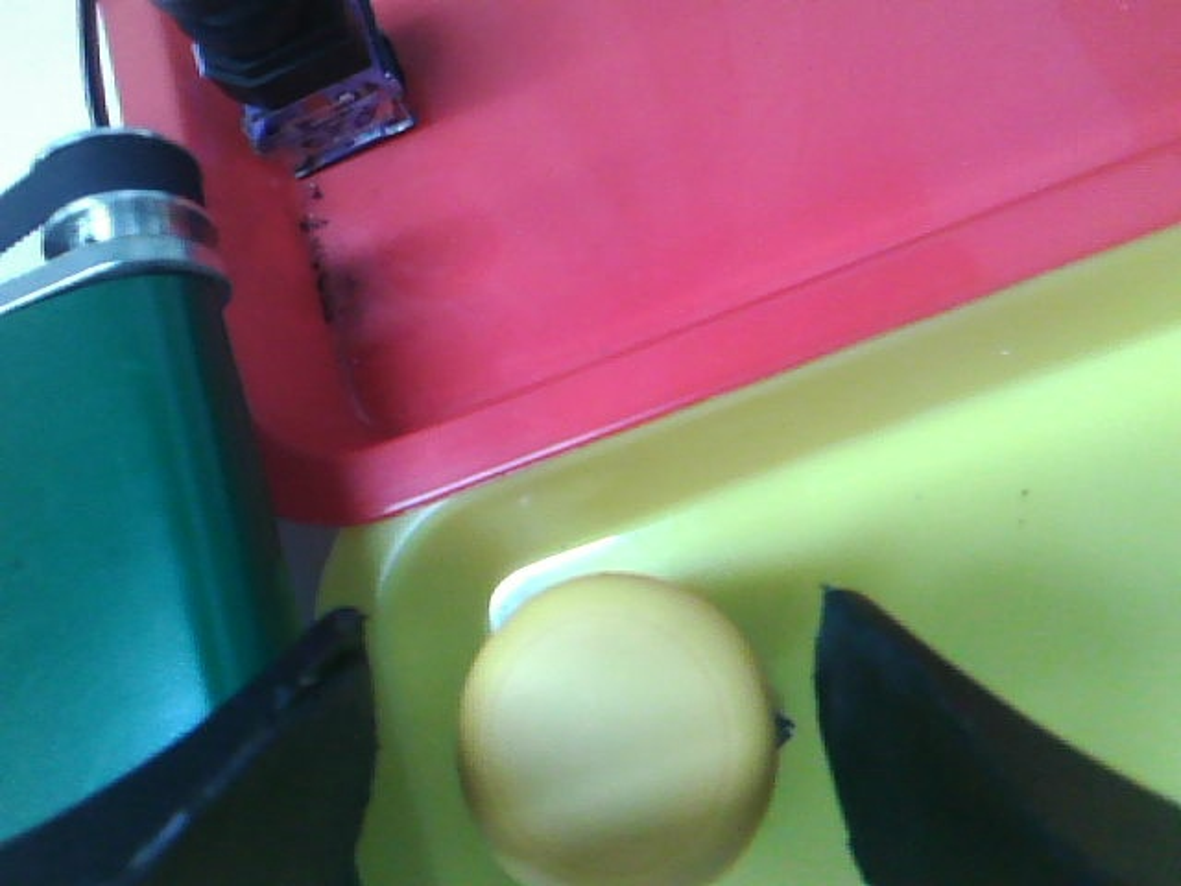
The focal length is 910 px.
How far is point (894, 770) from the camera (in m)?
0.091
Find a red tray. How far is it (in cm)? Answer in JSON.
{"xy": [739, 205], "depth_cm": 20.7}
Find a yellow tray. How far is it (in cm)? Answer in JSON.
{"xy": [960, 554], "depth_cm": 18.0}
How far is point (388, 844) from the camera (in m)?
0.153
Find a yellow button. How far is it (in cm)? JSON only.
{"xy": [620, 728], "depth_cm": 10.7}
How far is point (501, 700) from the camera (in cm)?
11.1
